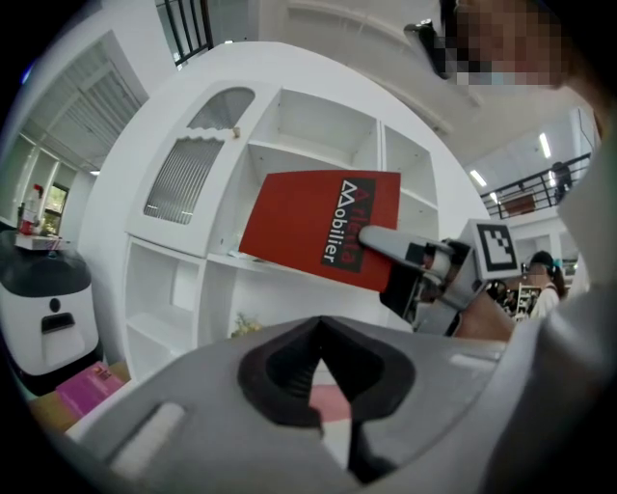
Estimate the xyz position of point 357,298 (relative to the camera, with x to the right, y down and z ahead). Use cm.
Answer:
(19.9, 23.4, 61.1)

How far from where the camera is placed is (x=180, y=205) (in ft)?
0.93

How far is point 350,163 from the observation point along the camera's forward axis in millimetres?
677

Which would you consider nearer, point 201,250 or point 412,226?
point 201,250

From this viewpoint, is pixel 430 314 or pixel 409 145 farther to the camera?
pixel 409 145

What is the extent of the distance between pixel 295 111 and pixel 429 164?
64.2 cm

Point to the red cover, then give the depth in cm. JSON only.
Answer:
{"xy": [308, 226], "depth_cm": 20.1}

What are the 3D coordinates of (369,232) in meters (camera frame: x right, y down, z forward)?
(0.068, -0.017, 0.164)

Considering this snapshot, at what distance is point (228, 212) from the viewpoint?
0.36m

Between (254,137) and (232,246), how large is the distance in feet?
1.10

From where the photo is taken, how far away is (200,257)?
28.0 centimetres

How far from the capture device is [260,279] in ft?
1.78

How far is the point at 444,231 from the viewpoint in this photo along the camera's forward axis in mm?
745

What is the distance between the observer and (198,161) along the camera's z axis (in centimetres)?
30.1

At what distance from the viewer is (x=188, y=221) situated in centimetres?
28.2

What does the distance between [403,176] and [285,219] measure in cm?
80.0

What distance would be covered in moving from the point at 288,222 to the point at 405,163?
0.77 meters
